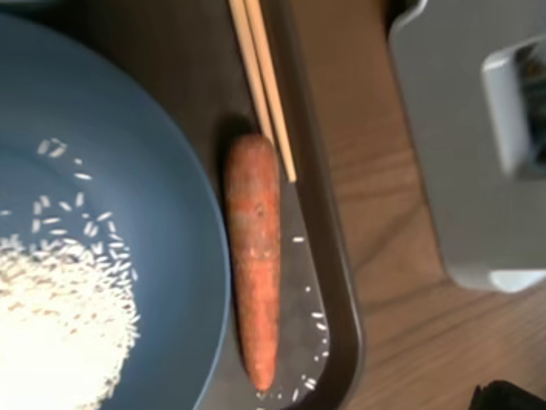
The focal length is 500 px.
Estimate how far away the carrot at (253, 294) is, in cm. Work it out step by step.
Real size ≈ 12.7 cm
Endpoints: (251, 135), (255, 387)
Size in pixels = √((255 - 251)² + (387 - 135)²) = 252 px
Depth = focal length × real size / size in pixels = 500 × 12.7 / 252 = 25.2 cm
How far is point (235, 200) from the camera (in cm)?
23.8
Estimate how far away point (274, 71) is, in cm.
26.0
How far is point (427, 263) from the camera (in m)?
0.310
